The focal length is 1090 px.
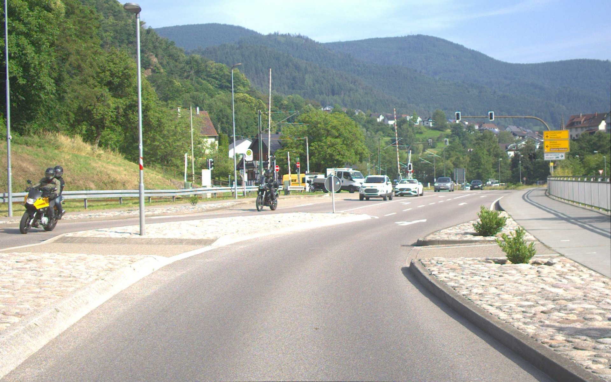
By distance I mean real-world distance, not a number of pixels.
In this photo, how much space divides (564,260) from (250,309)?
8.96 m

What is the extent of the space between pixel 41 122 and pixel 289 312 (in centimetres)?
6566

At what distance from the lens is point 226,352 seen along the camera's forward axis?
9453 mm

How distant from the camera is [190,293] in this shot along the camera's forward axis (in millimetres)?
14893

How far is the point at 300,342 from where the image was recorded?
9.98 meters

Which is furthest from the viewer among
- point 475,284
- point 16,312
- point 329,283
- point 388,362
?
point 329,283

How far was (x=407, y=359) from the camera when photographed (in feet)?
29.7

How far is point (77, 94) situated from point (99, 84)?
76.8 inches

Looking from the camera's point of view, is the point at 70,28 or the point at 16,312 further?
the point at 70,28

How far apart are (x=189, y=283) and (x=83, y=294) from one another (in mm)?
3816

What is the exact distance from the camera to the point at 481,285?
48.1 feet

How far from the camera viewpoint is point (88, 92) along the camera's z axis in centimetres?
7806

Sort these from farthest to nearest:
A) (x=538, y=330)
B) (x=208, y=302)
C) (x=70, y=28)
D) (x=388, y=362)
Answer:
1. (x=70, y=28)
2. (x=208, y=302)
3. (x=538, y=330)
4. (x=388, y=362)

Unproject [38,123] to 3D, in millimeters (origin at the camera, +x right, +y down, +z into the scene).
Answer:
(-18465, -4435, 75861)

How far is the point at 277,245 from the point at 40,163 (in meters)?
44.2

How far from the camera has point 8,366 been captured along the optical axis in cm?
818

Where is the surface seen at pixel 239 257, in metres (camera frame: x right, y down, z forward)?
(-1.36, 1.48, 23.11)

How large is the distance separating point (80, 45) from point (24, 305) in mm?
64929

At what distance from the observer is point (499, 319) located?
10769 millimetres

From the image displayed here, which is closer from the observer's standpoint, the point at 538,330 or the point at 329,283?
the point at 538,330

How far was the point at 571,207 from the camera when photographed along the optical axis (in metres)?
52.8

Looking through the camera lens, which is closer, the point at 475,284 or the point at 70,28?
the point at 475,284

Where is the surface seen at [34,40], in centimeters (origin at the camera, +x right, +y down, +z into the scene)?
(-1718, -931, 6976)
